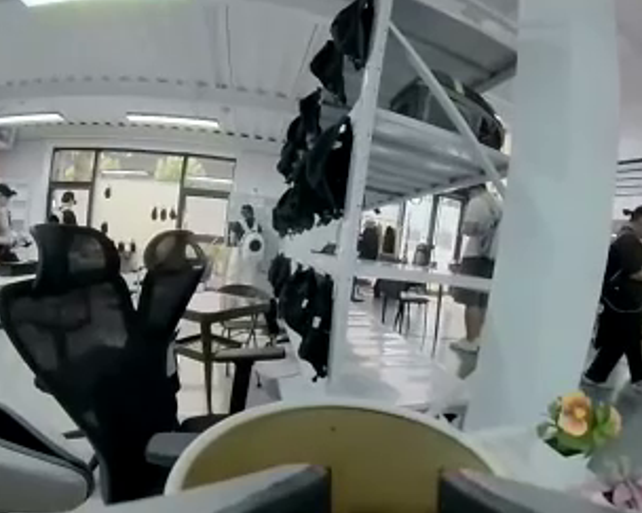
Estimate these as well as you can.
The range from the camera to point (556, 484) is 28.9 centimeters.
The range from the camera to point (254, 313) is 215.5 centimeters.
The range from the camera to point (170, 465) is 49.3 centimeters.
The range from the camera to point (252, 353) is 107.4 centimeters.
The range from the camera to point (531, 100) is 75.9 centimeters.
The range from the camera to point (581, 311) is 66.6 centimeters.
